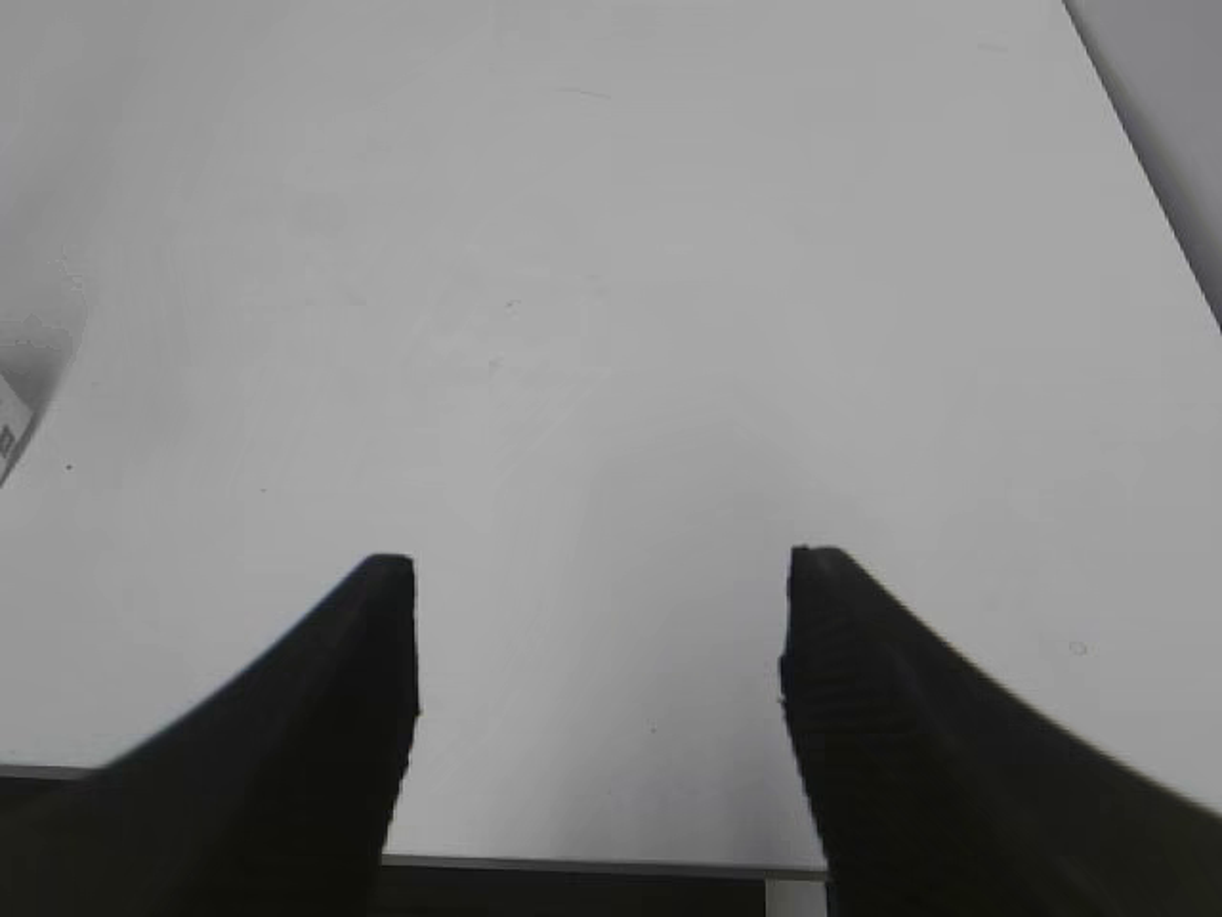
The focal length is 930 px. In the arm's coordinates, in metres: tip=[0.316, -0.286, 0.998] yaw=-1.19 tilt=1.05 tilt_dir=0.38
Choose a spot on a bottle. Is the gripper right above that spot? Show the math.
Bottle: at (14, 432)
Going straight down, the gripper lands at: (587, 910)
Offset right in the image ≈ -0.240 m
Offset up in the image ≈ 0.182 m
Image right, in the arm's axes = (cos(yaw), sin(yaw)) = (cos(-1.19), sin(-1.19)) = (0.372, -0.928)
Image up, in the arm's axes = (-sin(yaw), cos(yaw)) = (0.928, 0.372)
Move = offset right * image right + offset up * image up = -0.240 * (0.372, -0.928) + 0.182 * (0.928, 0.372) = (0.080, 0.290) m
Goal = tip + move = (0.316, -0.286) + (0.080, 0.290) = (0.396, 0.004) m
Distance to move = sqrt(0.080^2 + 0.290^2) = 0.301 m
Lined up (within 0.02 m)? 0.301 >= 0.02, so no
